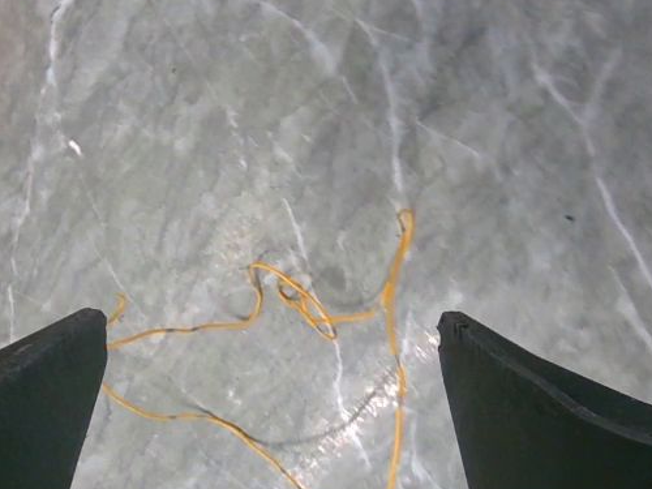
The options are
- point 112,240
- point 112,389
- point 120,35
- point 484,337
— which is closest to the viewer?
point 484,337

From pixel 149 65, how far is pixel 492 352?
191mm

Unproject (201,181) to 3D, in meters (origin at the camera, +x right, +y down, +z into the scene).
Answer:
(-0.055, -0.027, 0.245)

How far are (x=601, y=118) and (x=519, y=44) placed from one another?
0.041 meters

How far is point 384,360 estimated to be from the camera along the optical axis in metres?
0.253

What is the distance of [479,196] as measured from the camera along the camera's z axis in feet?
0.752

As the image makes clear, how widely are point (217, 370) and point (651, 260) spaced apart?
0.191 meters

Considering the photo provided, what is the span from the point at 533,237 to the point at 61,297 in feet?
0.718

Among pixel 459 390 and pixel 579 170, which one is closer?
pixel 459 390

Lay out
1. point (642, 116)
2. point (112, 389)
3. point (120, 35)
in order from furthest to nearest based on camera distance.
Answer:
point (112, 389) → point (120, 35) → point (642, 116)

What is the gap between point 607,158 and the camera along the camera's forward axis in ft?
0.719

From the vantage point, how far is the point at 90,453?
29.3cm

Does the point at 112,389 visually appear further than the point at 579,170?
Yes

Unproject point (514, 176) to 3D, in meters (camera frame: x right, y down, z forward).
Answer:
(0.073, -0.026, 0.226)

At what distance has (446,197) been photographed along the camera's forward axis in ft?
0.760

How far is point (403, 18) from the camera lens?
0.217 meters

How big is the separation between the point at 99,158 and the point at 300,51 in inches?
4.03

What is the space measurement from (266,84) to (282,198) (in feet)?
0.157

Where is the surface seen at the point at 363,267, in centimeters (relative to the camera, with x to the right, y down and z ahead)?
(1.5, 1.0, 24.4)

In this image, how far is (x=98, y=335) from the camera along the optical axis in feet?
0.455

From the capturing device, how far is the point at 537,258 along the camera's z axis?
0.232 metres

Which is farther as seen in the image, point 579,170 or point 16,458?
point 579,170

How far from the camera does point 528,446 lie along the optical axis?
9.3 cm
